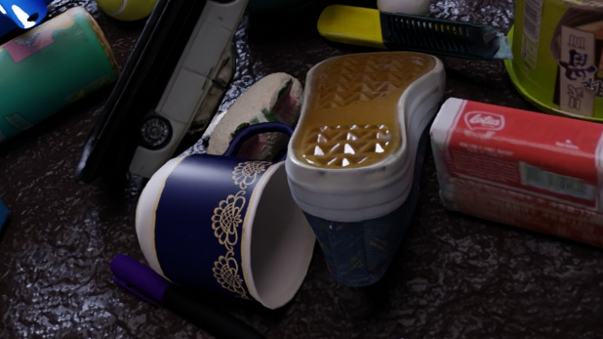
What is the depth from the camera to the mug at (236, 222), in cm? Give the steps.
Opposite edges: (135, 231), (313, 231)
Real size across the line of sight: about 10.7 cm
Size in pixels = 313 - 135 = 178 px
Focal length: about 900 px
Depth = focal length * real size / size in pixels = 900 * 10.7 / 178 = 54.1 cm
